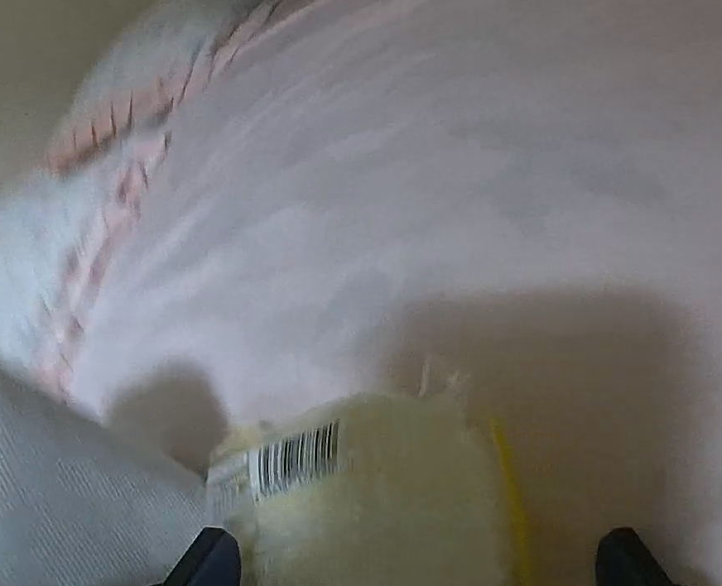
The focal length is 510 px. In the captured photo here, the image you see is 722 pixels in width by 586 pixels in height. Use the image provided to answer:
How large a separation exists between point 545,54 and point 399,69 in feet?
0.330

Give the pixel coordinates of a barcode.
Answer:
[298,459]

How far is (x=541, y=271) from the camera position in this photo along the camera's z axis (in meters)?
0.162

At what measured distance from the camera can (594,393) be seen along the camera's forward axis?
0.424 feet

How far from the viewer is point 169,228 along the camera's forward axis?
0.380 m

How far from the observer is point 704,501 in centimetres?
9.5

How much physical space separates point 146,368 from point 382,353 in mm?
175

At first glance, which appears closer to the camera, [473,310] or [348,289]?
[473,310]

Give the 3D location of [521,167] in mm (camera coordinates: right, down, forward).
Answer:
(62, -52, 195)

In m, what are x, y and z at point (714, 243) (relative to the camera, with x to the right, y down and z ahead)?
(0.108, -0.021, 0.131)

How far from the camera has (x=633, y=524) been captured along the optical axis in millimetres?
103

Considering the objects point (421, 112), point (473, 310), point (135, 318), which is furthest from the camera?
point (135, 318)

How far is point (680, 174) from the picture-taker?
151 millimetres

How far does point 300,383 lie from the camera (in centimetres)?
19.8

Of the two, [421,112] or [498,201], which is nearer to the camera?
[498,201]

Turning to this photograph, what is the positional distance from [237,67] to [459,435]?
22.59 inches

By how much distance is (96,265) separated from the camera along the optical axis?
1.410 ft

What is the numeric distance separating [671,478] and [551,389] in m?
0.044
